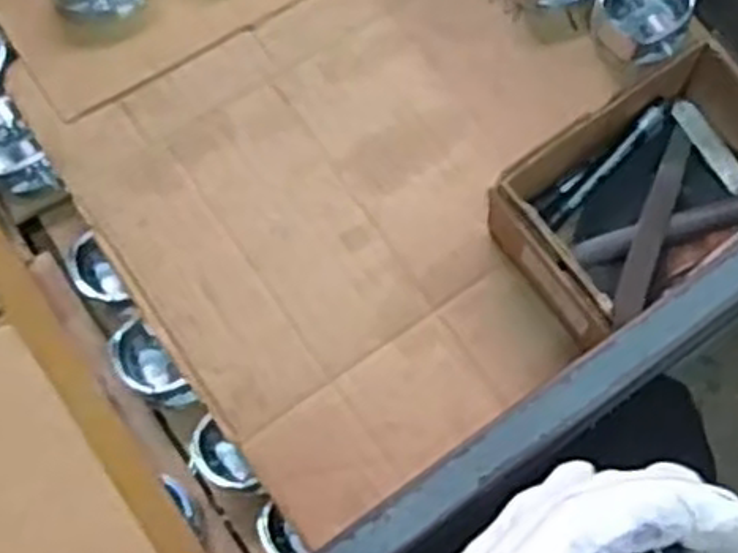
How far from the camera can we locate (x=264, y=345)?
2.420 ft

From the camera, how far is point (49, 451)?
701 mm

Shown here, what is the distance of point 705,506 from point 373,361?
47.0 centimetres

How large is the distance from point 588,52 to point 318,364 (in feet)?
1.054

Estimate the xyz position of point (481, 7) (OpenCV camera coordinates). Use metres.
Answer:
(0.092, -0.218, 0.802)

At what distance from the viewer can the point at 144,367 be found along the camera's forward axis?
771 mm

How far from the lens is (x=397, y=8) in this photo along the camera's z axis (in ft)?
2.633

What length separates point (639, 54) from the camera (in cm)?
75.4

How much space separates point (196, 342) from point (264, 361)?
48mm

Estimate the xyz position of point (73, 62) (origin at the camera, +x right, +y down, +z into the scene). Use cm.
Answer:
(-21.5, -16.2, 80.4)

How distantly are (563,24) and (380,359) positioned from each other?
30.7 centimetres

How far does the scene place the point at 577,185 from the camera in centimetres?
71.6

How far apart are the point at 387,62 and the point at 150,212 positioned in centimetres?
20.9

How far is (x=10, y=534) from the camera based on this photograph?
2.268 feet

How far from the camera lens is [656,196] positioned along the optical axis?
682mm

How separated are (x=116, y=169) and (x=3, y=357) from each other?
0.151m

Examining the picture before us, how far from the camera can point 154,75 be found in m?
0.797

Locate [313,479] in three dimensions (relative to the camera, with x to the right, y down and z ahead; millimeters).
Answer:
(-34, 137, 707)
